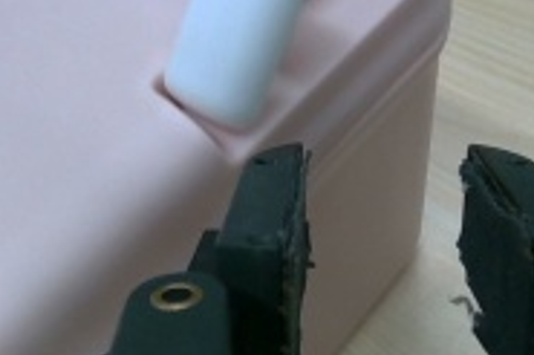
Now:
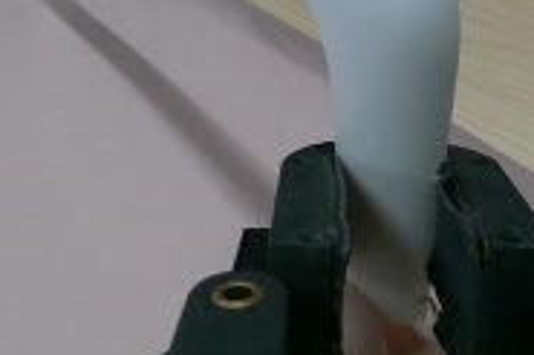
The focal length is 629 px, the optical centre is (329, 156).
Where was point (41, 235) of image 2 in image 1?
out of view
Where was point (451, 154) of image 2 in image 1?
on the gripper
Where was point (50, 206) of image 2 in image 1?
out of view
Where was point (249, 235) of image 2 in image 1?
on the gripper
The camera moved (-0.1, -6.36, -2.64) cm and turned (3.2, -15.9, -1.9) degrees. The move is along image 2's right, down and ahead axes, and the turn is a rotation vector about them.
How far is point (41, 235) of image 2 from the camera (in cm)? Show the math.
Match in image 1: out of view, so can't triangulate
Estimated depth ≈ 12.4 cm
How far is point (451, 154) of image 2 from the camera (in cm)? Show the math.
Match in image 1: it moves with the camera, so can't triangulate
Estimated depth ≈ 10.0 cm
